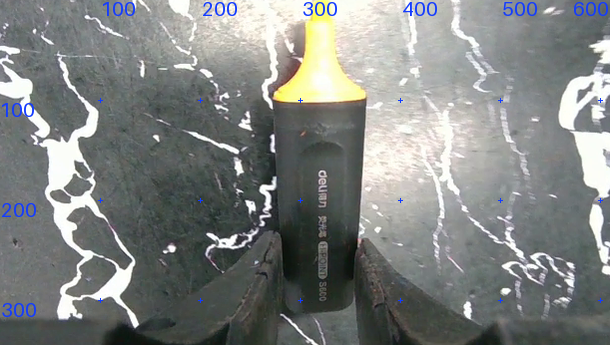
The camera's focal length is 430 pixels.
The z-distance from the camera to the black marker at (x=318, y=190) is 13cm.
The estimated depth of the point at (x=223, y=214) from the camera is 15cm.
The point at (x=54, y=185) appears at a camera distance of 14cm.
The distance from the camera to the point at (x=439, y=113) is 16cm.
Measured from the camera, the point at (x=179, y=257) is 15cm away.
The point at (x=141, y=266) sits 15cm from the camera.
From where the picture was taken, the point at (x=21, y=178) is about 14cm away.
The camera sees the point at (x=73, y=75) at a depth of 14cm.
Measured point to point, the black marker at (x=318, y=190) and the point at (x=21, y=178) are 10cm apart.
